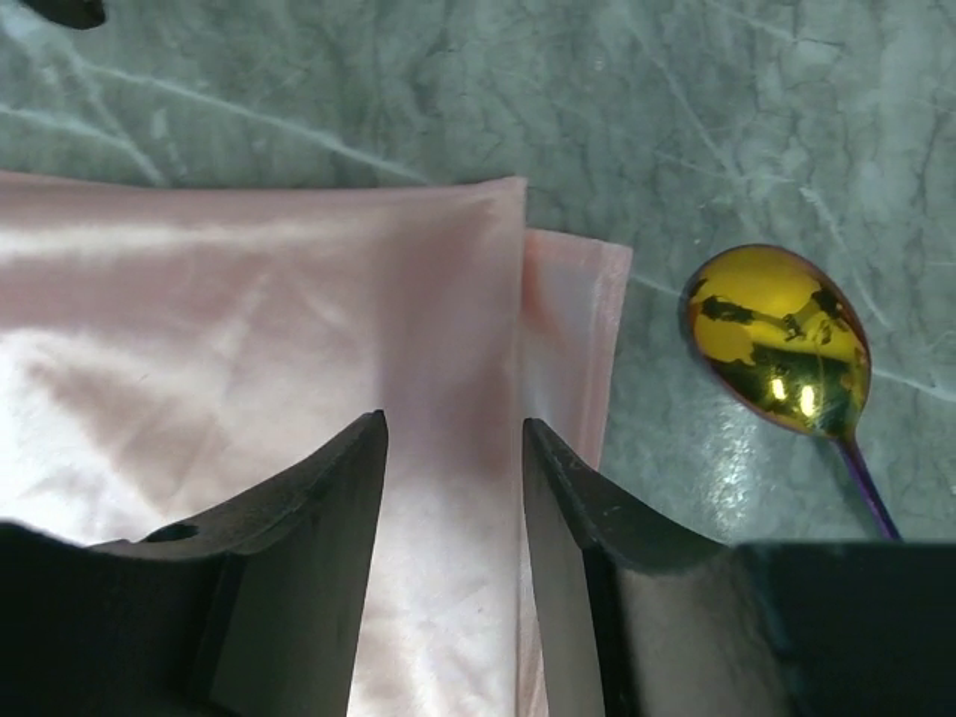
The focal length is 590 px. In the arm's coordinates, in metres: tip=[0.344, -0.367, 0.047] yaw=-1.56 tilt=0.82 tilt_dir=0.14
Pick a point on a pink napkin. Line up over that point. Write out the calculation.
Pink napkin: at (194, 336)
Spot straight below the gripper: (470, 415)
Gap right in the image ≈ -0.086 m
Gap up in the image ≈ 0.023 m
Image right, in the arm's axes = (cos(yaw), sin(yaw)) = (cos(-1.56), sin(-1.56)) = (0.011, -1.000)
Image up, in the arm's axes = (-sin(yaw), cos(yaw)) = (1.000, 0.011)
Move = gap right · image right + gap up · image up = -0.086 · (0.011, -1.000) + 0.023 · (1.000, 0.011) = (0.022, 0.086) m
Target = tip + move = (0.344, -0.367) + (0.022, 0.086) = (0.366, -0.281) m
Length of the move = √(0.022² + 0.086²) = 0.089 m
Lined up before the move (within 0.02 m)? 0.089 ≥ 0.02, so no
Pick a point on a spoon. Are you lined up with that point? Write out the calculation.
Spoon: at (781, 336)
Spot straight below the gripper: (470, 415)
Gap right in the image ≈ 0.084 m
Gap up in the image ≈ 0.025 m
Image right, in the arm's axes = (cos(yaw), sin(yaw)) = (cos(-1.56), sin(-1.56)) = (0.011, -1.000)
Image up, in the arm's axes = (-sin(yaw), cos(yaw)) = (1.000, 0.011)
Move = gap right · image right + gap up · image up = 0.084 · (0.011, -1.000) + 0.025 · (1.000, 0.011) = (0.026, -0.084) m
Target = tip + move = (0.344, -0.367) + (0.026, -0.084) = (0.370, -0.451) m
Length of the move = √(0.026² + (-0.084)²) = 0.088 m
Lined up (within 0.02 m)? 0.088 ≥ 0.02, so no
